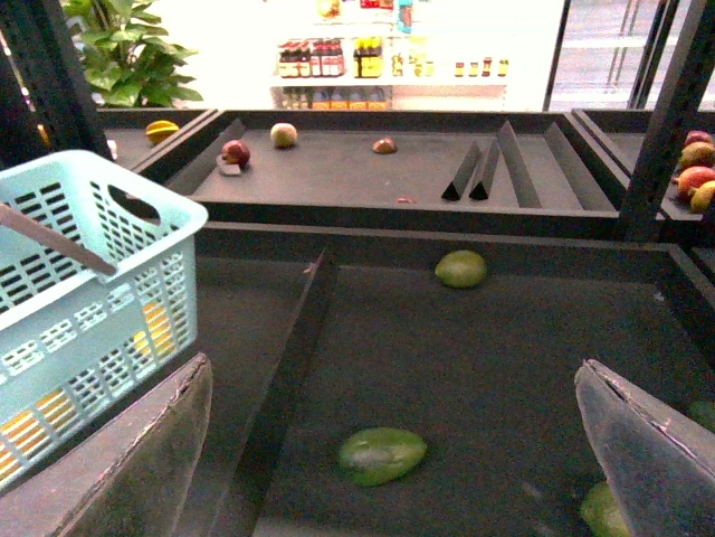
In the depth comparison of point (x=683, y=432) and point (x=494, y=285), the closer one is point (x=683, y=432).
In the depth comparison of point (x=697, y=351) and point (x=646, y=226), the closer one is point (x=697, y=351).
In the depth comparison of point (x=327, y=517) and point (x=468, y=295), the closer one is point (x=327, y=517).
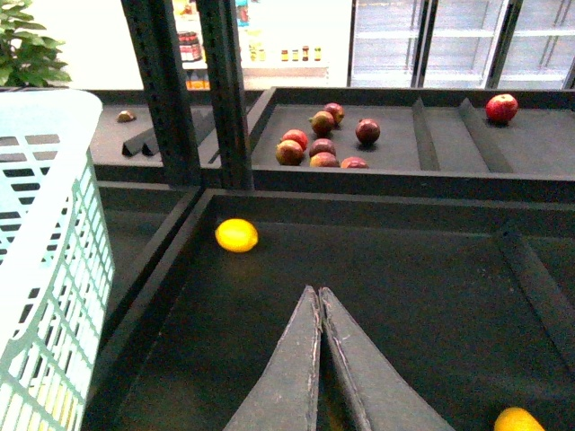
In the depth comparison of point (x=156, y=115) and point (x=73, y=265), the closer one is point (x=73, y=265).
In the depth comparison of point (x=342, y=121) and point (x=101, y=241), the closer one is point (x=101, y=241).
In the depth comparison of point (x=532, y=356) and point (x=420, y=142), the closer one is point (x=532, y=356).
